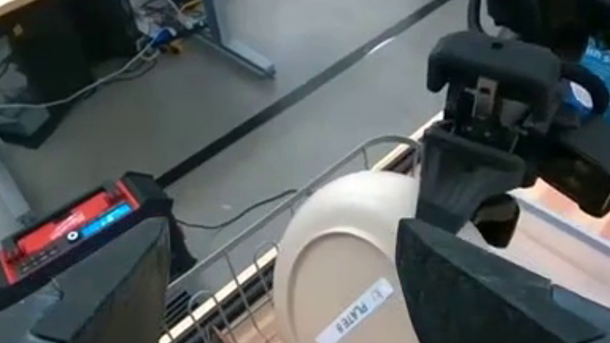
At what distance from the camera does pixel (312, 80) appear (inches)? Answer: About 90.8 inches.
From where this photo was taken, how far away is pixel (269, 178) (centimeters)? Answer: About 190.5 centimeters.
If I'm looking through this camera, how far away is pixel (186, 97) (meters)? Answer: About 2.311 meters.
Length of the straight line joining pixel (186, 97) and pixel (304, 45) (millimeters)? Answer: About 639 millimeters.
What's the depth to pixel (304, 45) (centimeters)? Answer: About 251.5 centimeters.
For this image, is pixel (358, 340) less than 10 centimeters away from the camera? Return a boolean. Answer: False
